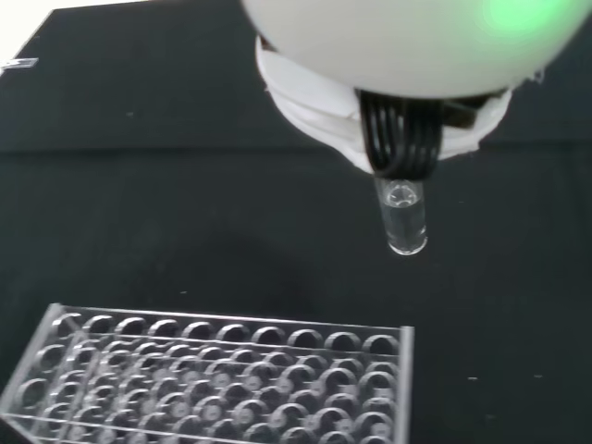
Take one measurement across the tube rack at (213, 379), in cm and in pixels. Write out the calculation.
Physical span ~ 25.7 cm
Edge pixels: (13, 374), (412, 374)
Span in pixels = 412 - 13 = 399 px
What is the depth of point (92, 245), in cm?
53.5
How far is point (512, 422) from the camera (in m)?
0.378
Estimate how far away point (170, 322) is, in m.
0.406
